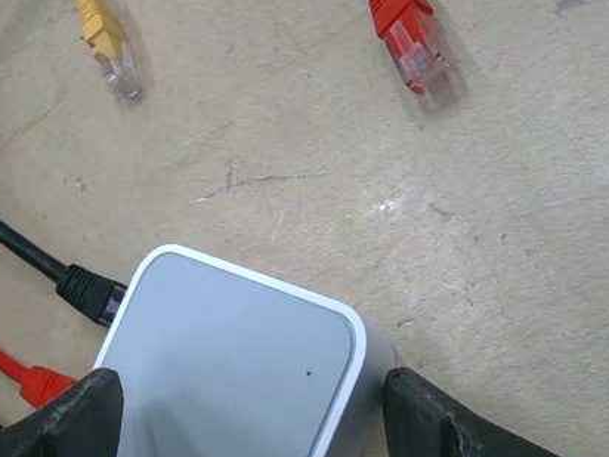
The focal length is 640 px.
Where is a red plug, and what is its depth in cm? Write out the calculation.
Pixel: (407, 27)
Edge pixels: (378, 31), (428, 3)
Size in the image = √((428 - 378)² + (31 - 3)²) = 57 px
True size ≈ 1.4 cm
Distance = focal length · true size / size in the image = 640 · 1.4 / 57 = 15.7 cm
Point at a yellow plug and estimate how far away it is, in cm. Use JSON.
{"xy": [102, 30], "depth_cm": 22.0}
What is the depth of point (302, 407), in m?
0.14
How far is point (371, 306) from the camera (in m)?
0.16
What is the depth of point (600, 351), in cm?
13.5
